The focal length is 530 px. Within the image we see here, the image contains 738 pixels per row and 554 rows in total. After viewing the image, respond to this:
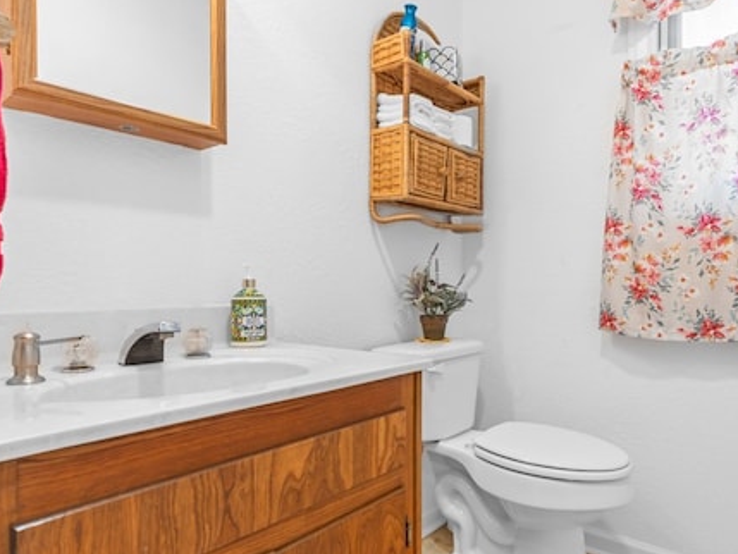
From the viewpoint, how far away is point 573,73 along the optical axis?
191 centimetres

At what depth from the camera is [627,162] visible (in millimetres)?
1716

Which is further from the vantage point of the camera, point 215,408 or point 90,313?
point 90,313

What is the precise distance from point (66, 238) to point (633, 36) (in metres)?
1.81

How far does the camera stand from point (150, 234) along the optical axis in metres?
1.24

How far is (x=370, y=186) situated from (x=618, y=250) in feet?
2.85

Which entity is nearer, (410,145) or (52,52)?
(52,52)

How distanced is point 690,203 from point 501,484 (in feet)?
3.46

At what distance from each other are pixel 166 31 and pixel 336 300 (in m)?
0.82

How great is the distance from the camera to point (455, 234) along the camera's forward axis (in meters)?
2.19

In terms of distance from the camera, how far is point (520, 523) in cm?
150

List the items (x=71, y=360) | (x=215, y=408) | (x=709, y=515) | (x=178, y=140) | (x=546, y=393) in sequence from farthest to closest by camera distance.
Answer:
(x=546, y=393)
(x=709, y=515)
(x=178, y=140)
(x=71, y=360)
(x=215, y=408)

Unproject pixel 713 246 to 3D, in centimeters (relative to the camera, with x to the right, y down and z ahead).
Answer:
(107, -9, 154)

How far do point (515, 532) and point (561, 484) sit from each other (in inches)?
15.0

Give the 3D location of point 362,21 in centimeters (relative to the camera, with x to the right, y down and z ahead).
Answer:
(-1, -83, 177)

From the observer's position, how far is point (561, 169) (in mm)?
1938

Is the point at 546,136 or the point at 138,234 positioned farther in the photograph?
the point at 546,136

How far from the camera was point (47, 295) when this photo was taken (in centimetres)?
109

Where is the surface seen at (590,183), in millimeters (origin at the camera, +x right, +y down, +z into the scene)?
(814, -343, 1863)

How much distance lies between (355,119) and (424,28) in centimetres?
50

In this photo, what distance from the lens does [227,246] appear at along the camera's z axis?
1.38 m

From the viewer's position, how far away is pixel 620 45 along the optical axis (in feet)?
5.91

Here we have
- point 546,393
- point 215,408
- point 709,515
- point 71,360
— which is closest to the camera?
point 215,408
